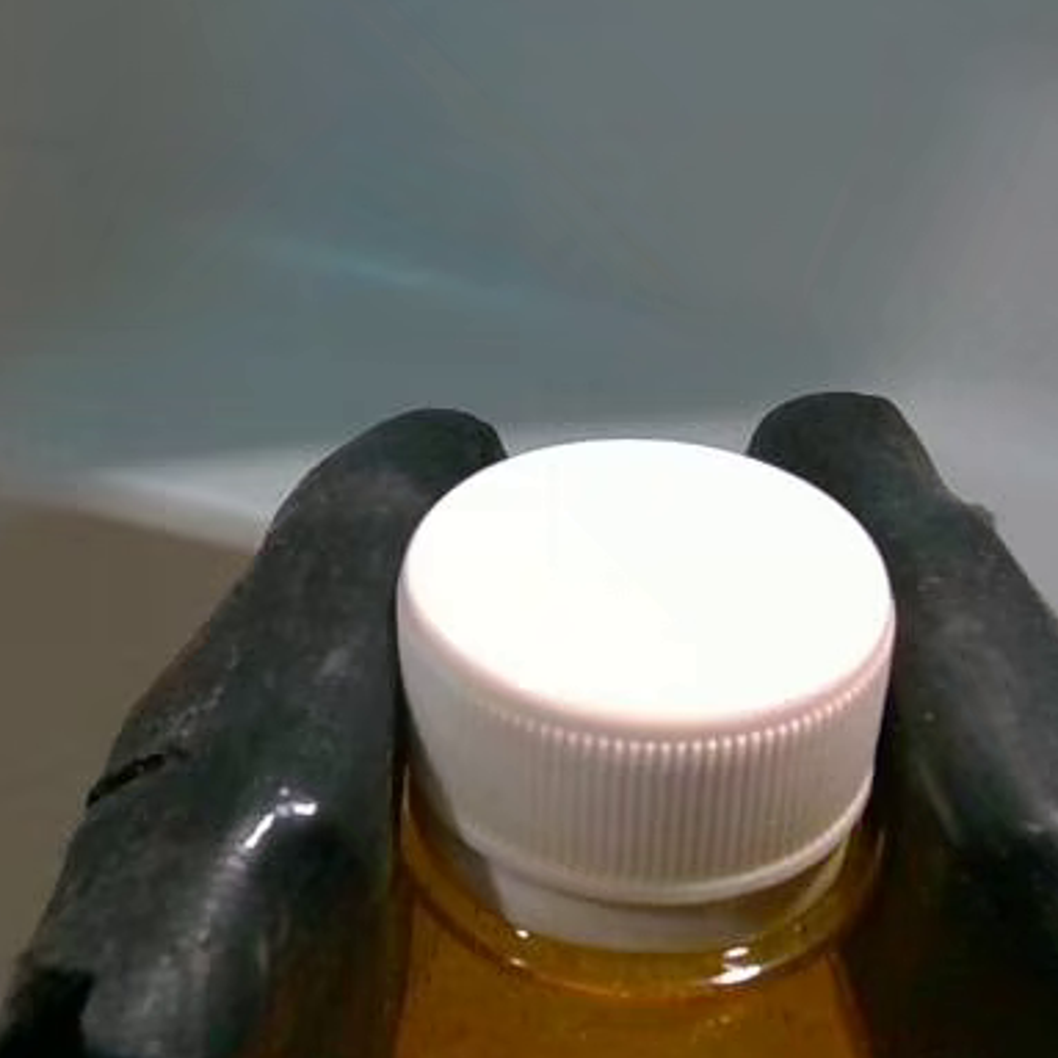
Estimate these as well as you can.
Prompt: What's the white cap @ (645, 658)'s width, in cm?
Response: 2.6

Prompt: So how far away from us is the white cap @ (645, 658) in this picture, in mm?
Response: 58

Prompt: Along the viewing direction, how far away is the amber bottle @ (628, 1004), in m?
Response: 0.060

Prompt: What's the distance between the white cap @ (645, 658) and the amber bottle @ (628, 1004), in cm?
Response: 2.0

